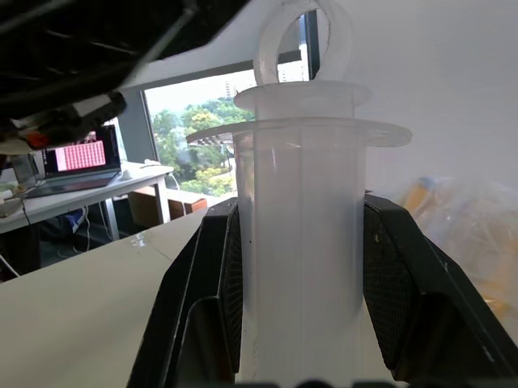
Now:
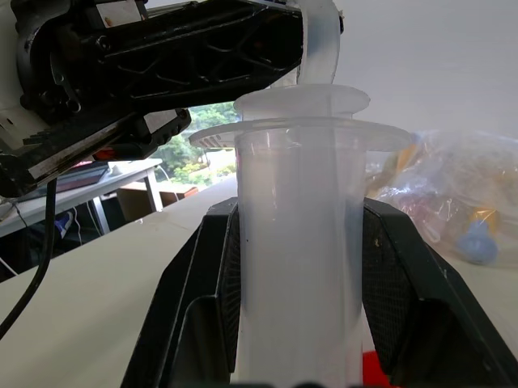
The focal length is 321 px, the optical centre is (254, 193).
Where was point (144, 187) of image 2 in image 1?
[153, 193]
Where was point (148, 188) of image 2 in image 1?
[157, 195]
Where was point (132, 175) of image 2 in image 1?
[142, 180]
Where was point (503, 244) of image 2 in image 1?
out of view
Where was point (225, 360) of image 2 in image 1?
on the gripper
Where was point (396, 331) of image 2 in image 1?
on the gripper
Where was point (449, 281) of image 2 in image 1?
on the gripper
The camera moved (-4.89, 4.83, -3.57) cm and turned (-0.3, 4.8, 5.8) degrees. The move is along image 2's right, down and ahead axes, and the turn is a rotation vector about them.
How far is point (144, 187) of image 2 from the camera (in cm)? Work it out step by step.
Same point in image 1: (153, 193)
Lens distortion: small
Without the rotation = (153, 193) rotated by (0.3, -4.8, -5.8) degrees = (123, 203)
Parallax in x = 123 - 144 = -21 px
Pixels from centre = 123 - 254 = -131 px
Depth = (focal length × move right - pixels from centre × move ahead) / parallax = (321 × (-4.89) - (-131) × (-3.57)) / (-21) = (-1569.69 - 467.67) / (-21) = -2037.36 / (-21) = 97.0 cm
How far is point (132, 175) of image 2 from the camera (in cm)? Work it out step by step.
Same point in image 1: (142, 180)
Lens distortion: small
Without the rotation = (142, 180) rotated by (0.3, -4.8, -5.8) degrees = (110, 191)
Parallax in x = 110 - 132 = -22 px
Pixels from centre = 110 - 254 = -144 px
Depth = (focal length × move right - pixels from centre × move ahead) / parallax = (321 × (-4.89) - (-144) × (-3.57)) / (-22) = (-1569.69 - 514.08) / (-22) = -2083.77 / (-22) = 94.7 cm
